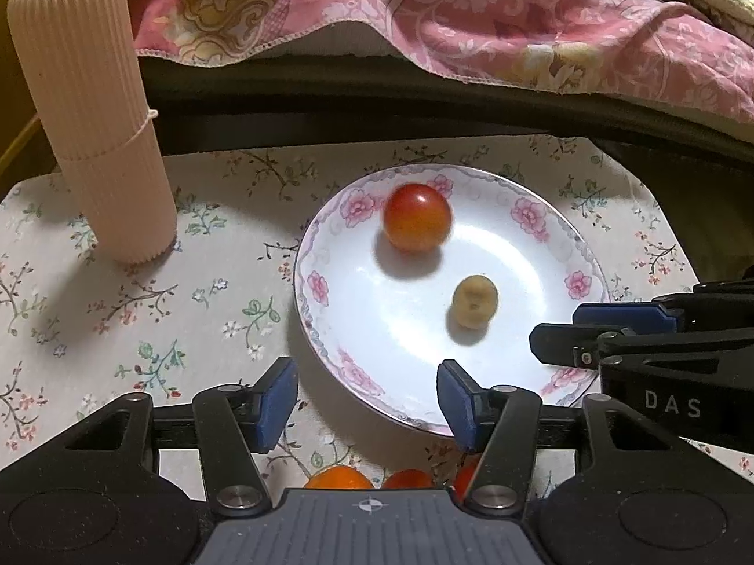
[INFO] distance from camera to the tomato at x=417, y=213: 24.6 cm.
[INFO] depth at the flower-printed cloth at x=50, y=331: 21.5 cm.
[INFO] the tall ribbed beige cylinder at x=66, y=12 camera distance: 12.1 cm.
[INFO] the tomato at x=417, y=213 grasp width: 4.1 cm.
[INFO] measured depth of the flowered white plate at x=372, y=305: 24.7 cm.
